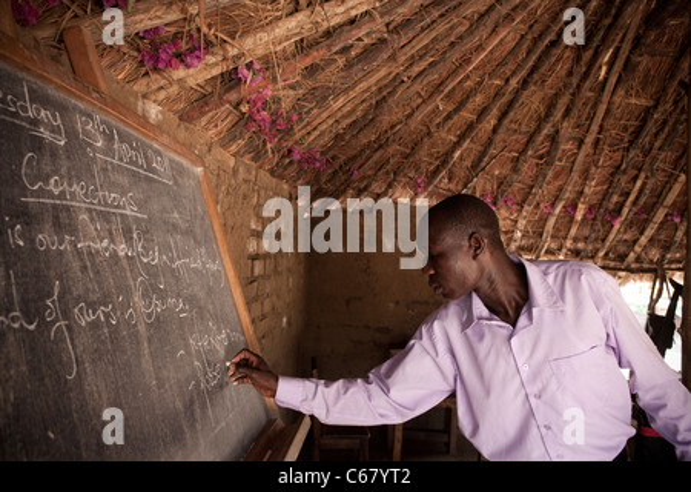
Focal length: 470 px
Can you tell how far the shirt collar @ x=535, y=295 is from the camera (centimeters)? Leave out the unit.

113.7

